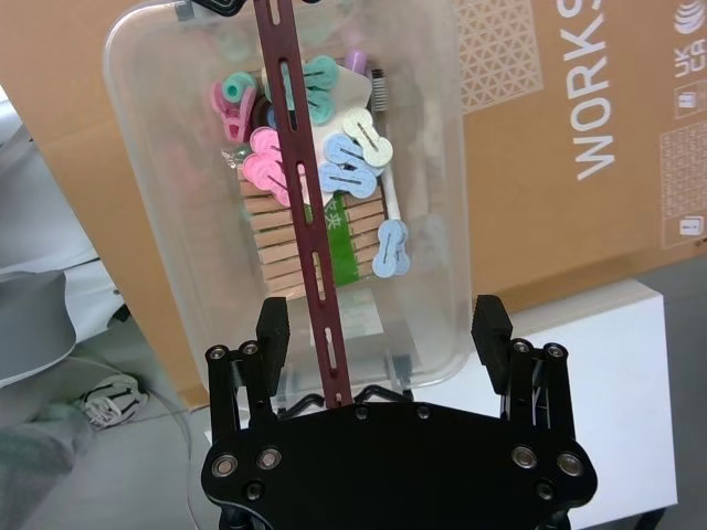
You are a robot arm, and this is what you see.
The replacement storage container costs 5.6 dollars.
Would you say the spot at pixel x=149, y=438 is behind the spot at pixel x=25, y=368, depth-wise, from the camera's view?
yep
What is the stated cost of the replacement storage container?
5.6 dollars
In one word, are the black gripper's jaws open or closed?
Open
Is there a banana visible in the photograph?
No, there is no banana visible.
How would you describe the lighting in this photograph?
Bright and fairly even
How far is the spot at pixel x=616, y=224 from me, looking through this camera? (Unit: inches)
17.7 inches
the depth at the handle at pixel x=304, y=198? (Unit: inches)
9.9 inches
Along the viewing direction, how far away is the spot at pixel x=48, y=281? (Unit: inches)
17.4 inches
